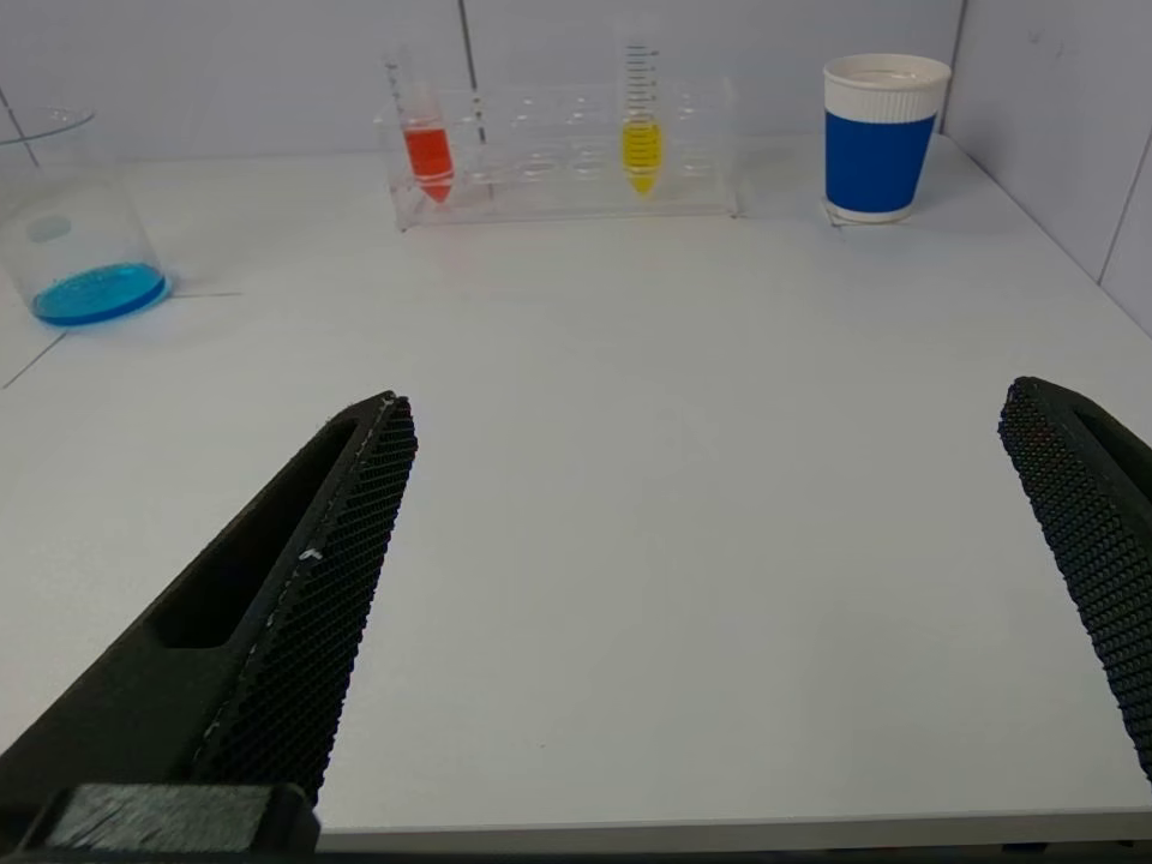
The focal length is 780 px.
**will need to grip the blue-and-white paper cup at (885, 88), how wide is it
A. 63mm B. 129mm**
A

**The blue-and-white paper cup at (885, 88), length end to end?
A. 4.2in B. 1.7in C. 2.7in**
A

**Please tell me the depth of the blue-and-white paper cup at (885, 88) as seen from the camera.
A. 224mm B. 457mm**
B

